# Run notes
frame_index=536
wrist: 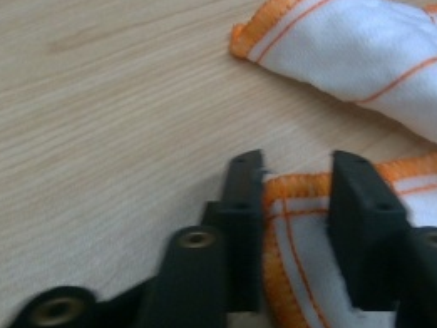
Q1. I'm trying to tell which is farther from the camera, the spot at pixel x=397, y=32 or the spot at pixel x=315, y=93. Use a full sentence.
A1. Of the spot at pixel x=397, y=32 and the spot at pixel x=315, y=93, the more remote from the camera is the spot at pixel x=315, y=93.

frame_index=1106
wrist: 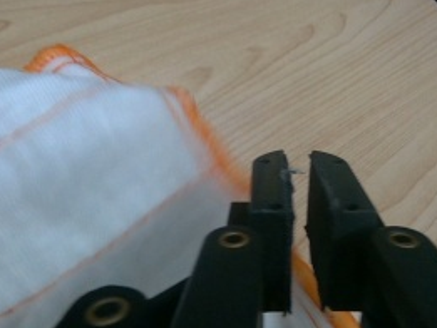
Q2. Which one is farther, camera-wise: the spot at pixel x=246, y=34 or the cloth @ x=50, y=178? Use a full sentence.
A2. Between the spot at pixel x=246, y=34 and the cloth @ x=50, y=178, the object deeper in the scene is the spot at pixel x=246, y=34.

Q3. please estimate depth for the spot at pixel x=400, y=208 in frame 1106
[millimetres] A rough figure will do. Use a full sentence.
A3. The z-distance from the camera to the spot at pixel x=400, y=208 in frame 1106 is 172 mm.

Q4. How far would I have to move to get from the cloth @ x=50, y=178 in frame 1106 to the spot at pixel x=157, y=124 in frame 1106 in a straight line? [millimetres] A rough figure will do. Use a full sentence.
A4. The Euclidean distance from the cloth @ x=50, y=178 in frame 1106 to the spot at pixel x=157, y=124 in frame 1106 measures 48 mm.

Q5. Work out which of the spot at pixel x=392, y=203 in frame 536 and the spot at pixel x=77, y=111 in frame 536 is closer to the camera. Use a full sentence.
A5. Looking at the spot at pixel x=392, y=203 in frame 536 and the spot at pixel x=77, y=111 in frame 536, the camera sits closer to the spot at pixel x=392, y=203 in frame 536.

